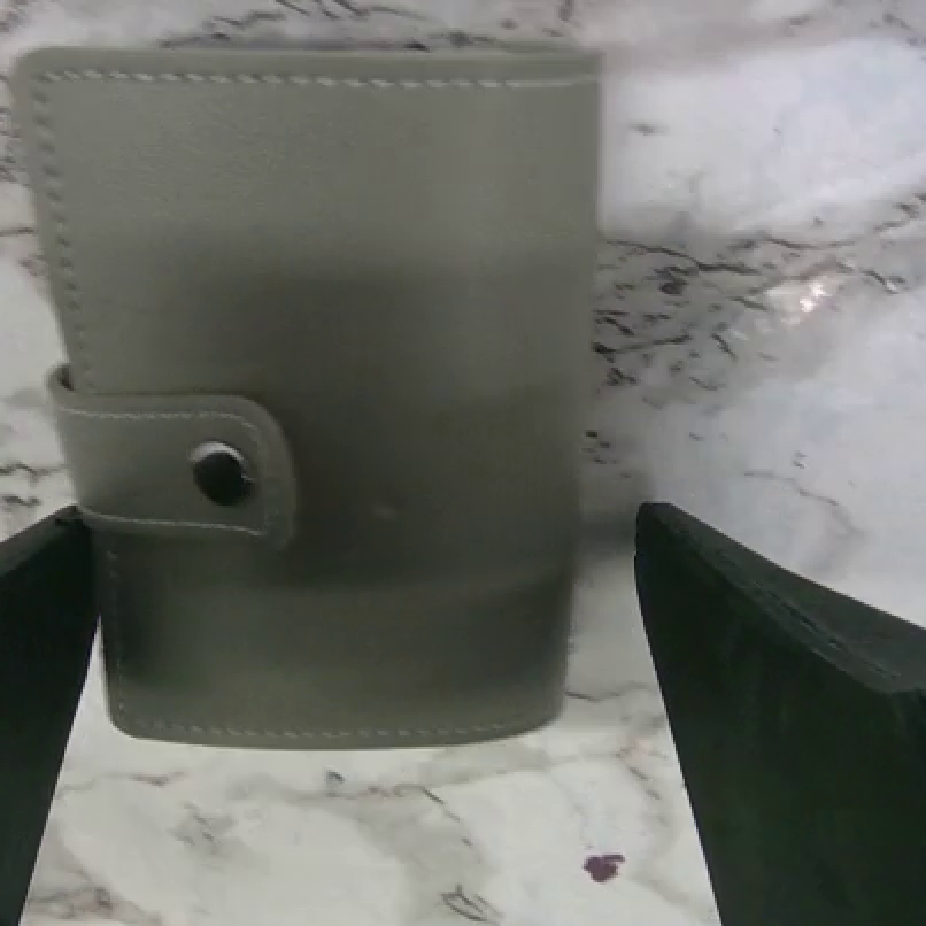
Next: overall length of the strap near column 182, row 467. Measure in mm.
33 millimeters

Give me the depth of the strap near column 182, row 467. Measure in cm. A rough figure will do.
12 centimeters

